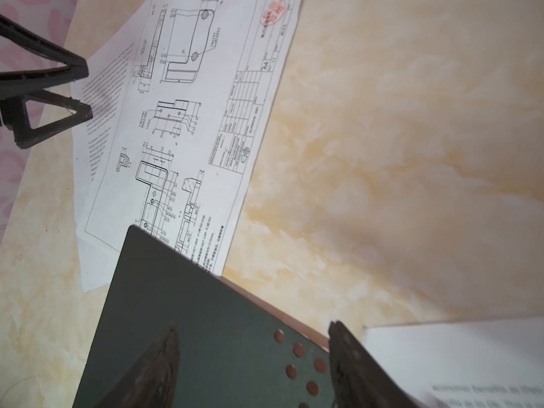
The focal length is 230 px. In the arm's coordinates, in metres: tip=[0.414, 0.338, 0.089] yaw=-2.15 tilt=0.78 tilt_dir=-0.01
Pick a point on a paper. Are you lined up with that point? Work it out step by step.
Paper: at (497, 363)
Where the gripper would land, going straight down: (300, 298)
Offset right in the image: about 0.099 m
Offset up in the image: about -0.020 m
Image right, in the arm's axes = (cos(yaw), sin(yaw)) = (cos(-2.15), sin(-2.15)) = (-0.547, -0.837)
Image up, in the arm's axes = (-sin(yaw), cos(yaw)) = (0.837, -0.547)
Move = offset right * image right + offset up * image up = 0.099 * (-0.547, -0.837) + (-0.020) * (0.837, -0.547) = (-0.071, -0.072) m
New position = tip + move = (0.414, 0.338) + (-0.071, -0.072) = (0.343, 0.266) m
Distance to move = sqrt((-0.071)^2 + (-0.072)^2) = 0.101 m
Lined up (within 0.02 m)? 0.101 >= 0.02, so no
